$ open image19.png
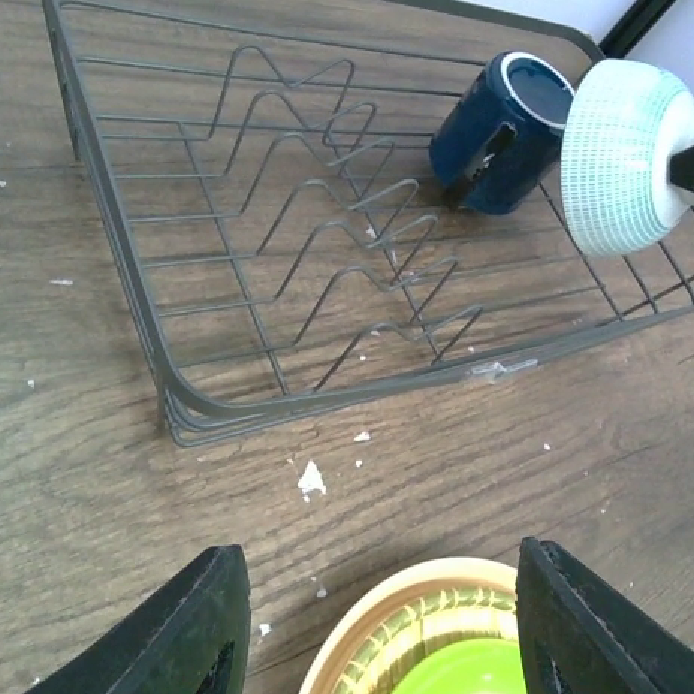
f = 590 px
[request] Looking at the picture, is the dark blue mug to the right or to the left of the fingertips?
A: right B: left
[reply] A
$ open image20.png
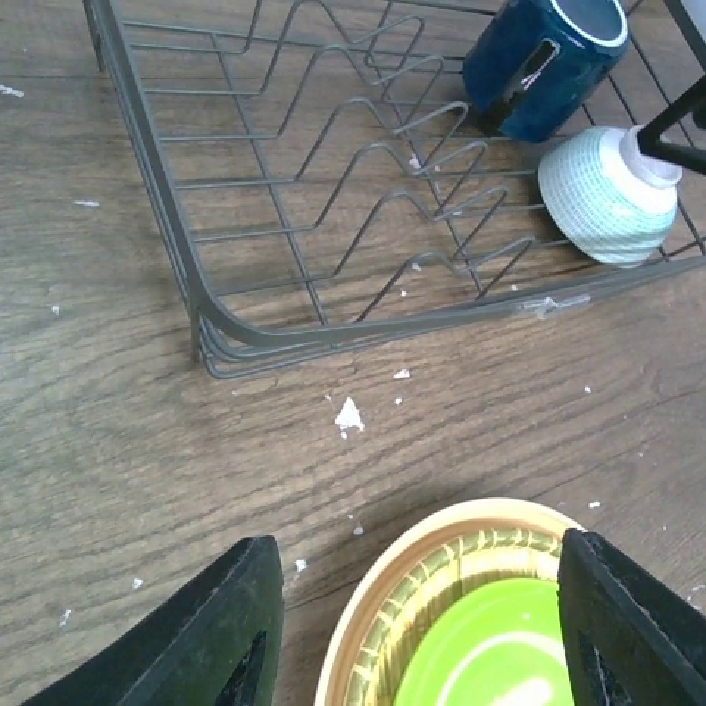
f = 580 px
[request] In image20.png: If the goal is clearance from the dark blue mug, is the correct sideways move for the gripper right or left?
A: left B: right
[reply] A
